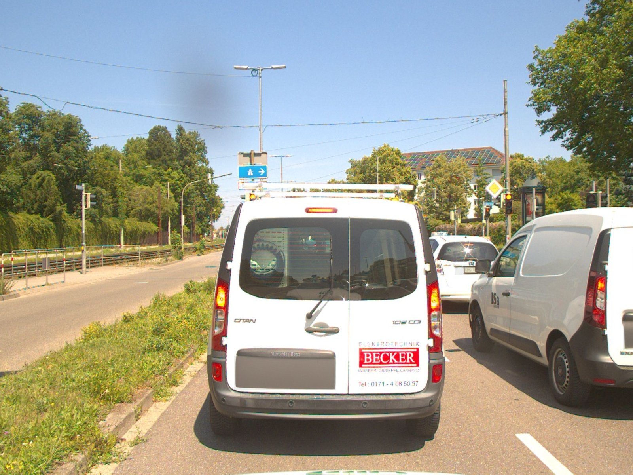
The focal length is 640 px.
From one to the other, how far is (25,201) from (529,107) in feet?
136

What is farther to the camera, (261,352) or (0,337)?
(0,337)

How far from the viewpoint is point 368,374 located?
14.2 feet

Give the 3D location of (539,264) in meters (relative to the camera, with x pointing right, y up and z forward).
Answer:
(2.35, -0.27, 6.70)

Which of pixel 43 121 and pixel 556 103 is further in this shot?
pixel 43 121

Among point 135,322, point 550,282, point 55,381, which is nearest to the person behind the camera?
point 55,381

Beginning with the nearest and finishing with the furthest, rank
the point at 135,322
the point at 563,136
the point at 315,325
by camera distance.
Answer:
the point at 315,325 < the point at 135,322 < the point at 563,136

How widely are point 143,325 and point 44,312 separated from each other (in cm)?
498

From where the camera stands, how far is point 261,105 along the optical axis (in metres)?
28.7

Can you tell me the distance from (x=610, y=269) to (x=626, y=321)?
0.43 meters

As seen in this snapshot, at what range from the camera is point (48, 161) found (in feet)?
209

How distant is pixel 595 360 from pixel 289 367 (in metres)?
2.79

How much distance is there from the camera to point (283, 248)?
481cm

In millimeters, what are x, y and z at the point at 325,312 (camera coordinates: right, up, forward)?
(60, -488, 4360)

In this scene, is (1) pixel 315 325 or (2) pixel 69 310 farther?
(2) pixel 69 310

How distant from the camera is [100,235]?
231 ft

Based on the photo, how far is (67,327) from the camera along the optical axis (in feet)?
35.7

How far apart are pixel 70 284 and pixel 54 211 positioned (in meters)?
38.1

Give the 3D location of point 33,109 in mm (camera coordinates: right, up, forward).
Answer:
(-29058, 12552, 65887)

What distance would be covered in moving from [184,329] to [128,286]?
1284 cm

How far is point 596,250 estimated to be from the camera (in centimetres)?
558

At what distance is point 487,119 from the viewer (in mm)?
41790

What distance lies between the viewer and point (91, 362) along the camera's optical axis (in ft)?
21.8
